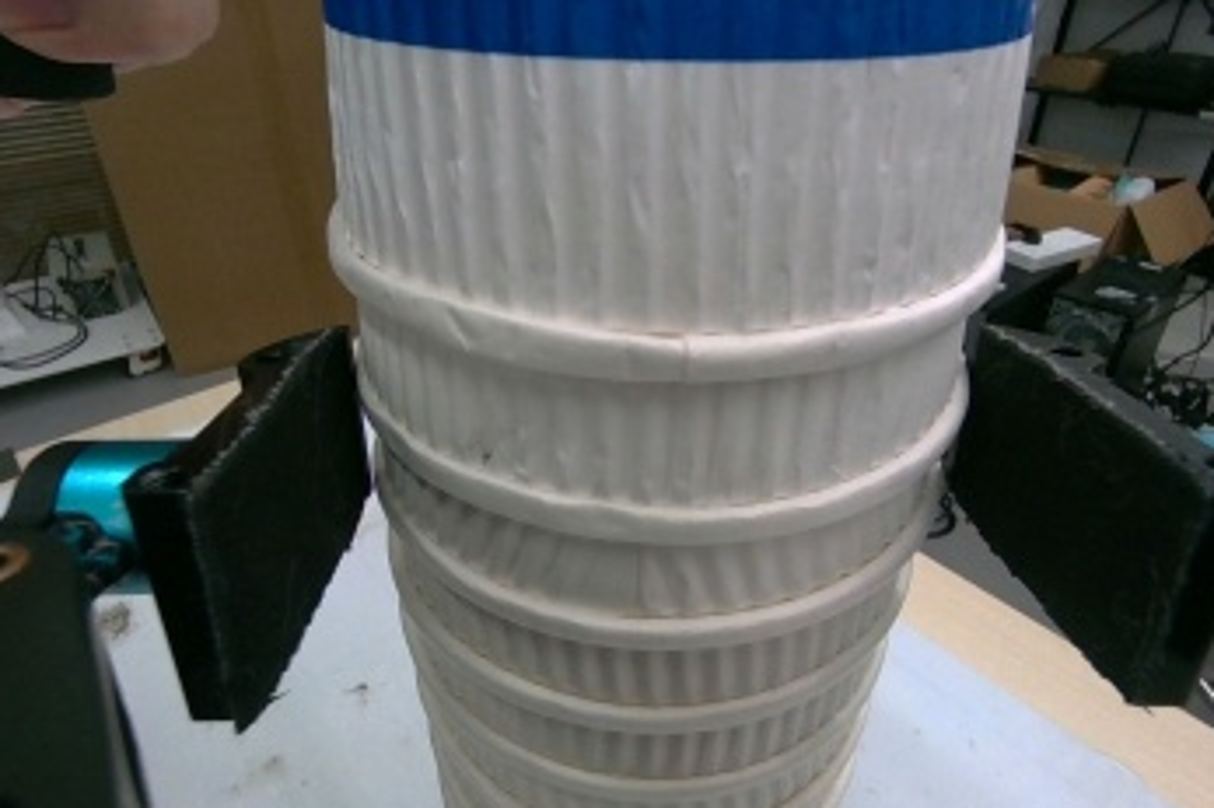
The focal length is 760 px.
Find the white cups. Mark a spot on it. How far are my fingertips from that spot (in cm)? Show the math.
Where the fingertips would meet: at (657, 455), depth ≈ 11.2 cm
White cups: at (662, 466), depth ≈ 6.8 cm
Ahead = object depth - fingertip depth = 6.8 - 11.2 = -4.4 cm
Right of the fingertips ≈ -0.3 cm
Down from the fingertips ≈ -0.2 cm
Distance = √(ahead² + right² + down²) = √((-4.4)² + (-0.3)² + (-0.2)²) = 4.4 cm
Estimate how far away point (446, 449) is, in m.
0.07
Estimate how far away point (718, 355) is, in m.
0.06
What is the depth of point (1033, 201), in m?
2.24
